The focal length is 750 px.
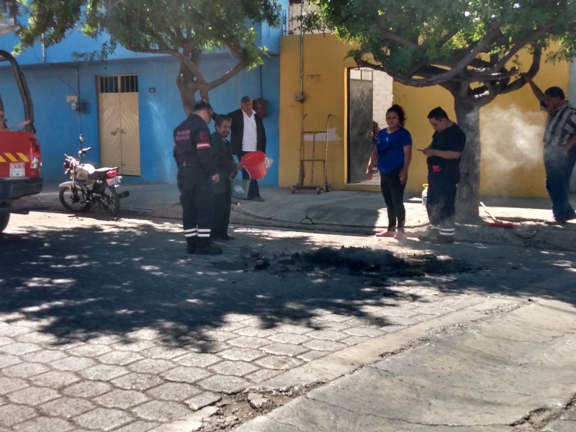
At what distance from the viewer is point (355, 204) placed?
1296 cm

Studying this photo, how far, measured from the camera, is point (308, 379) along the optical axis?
14.9 ft

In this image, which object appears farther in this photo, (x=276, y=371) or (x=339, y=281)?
(x=339, y=281)

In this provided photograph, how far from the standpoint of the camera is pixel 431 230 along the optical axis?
1017 centimetres

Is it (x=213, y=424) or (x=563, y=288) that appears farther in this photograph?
(x=563, y=288)

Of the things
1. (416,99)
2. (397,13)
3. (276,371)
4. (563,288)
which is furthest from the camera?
(416,99)

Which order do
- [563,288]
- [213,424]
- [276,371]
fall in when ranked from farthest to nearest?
1. [563,288]
2. [276,371]
3. [213,424]

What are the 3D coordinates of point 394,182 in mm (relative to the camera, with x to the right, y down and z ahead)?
(1438, -453, 10141)

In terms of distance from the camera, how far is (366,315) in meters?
6.15

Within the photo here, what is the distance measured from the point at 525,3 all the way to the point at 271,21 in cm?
540

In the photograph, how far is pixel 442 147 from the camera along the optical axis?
9625 millimetres

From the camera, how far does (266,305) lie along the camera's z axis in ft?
21.1

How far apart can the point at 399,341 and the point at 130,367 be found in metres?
1.90

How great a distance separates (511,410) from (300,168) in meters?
11.7

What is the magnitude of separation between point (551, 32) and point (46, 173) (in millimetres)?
14769

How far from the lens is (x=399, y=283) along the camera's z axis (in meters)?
7.39

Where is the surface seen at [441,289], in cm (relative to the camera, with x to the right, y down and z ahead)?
(147, 70, 717)

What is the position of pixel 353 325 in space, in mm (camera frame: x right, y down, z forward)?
(507, 848, 5824)

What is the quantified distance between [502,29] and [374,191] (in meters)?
5.88

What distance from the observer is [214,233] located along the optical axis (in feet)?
32.7

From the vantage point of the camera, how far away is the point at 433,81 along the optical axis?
1023cm

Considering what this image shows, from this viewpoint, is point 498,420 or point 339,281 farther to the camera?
point 339,281

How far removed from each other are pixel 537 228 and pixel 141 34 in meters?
6.46
